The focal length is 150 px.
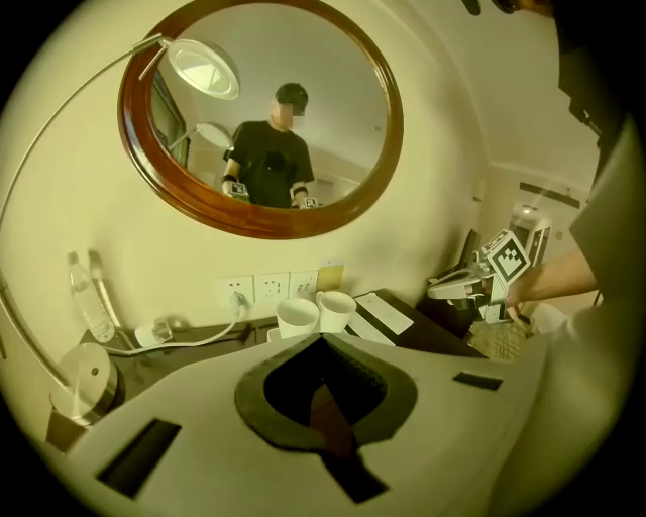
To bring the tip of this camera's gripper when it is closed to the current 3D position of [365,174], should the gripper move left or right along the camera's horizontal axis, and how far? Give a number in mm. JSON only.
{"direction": "right", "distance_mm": 130}

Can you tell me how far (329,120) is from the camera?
1.025ft

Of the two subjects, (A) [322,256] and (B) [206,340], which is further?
(A) [322,256]

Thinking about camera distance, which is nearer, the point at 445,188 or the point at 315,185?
the point at 315,185

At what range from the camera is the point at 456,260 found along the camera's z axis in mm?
1586

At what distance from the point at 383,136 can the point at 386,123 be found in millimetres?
57

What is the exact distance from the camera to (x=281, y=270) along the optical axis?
1.305ft

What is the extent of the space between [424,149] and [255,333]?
0.99 meters

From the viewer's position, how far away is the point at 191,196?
0.22 m

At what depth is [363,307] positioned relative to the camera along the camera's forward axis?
21.12 inches

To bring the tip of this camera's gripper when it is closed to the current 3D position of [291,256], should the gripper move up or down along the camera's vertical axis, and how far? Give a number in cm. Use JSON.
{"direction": "up", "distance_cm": 4.8}

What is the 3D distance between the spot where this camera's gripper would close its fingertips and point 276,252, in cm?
29.8

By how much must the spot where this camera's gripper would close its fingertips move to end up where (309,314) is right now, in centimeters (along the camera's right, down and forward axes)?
(-3.3, 7.1, 19.4)

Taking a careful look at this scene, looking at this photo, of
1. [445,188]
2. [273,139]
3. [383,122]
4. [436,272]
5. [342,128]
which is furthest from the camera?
[436,272]

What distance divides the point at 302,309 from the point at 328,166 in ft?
1.15

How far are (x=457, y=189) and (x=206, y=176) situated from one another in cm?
155.6

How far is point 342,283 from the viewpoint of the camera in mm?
541

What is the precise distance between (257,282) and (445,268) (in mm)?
1744

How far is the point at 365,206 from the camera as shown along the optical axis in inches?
17.98

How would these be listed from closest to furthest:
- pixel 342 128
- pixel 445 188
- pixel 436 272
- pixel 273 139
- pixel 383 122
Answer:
pixel 273 139 → pixel 342 128 → pixel 383 122 → pixel 445 188 → pixel 436 272

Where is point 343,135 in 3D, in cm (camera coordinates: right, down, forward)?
(6.0, -32.2, 34.8)

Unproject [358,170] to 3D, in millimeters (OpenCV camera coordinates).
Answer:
(111, -252, 412)

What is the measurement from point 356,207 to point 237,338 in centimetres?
48.2

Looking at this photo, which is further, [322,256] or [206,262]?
[322,256]

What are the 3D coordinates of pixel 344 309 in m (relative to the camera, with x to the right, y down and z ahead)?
(0.054, 0.127, 0.340)

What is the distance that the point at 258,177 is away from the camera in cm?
28.6

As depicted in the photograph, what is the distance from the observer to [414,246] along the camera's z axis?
0.75 metres
